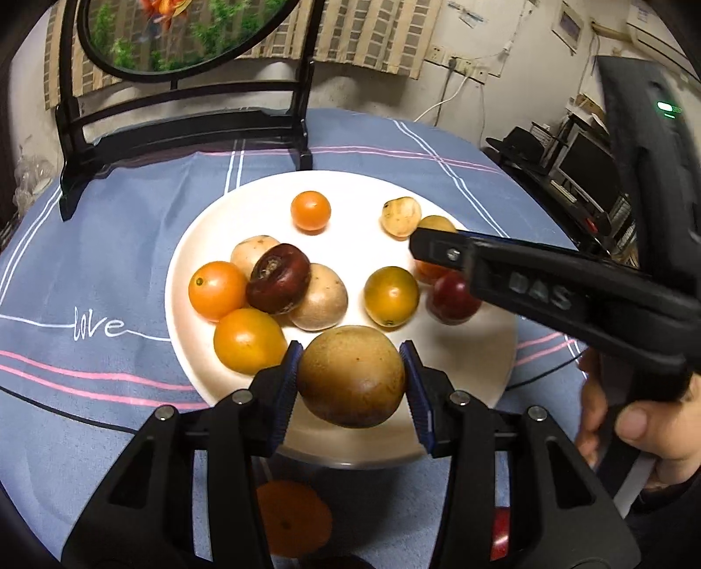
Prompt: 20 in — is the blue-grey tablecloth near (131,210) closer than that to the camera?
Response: Yes

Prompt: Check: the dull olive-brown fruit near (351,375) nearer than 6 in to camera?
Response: Yes

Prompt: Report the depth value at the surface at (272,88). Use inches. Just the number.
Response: 11

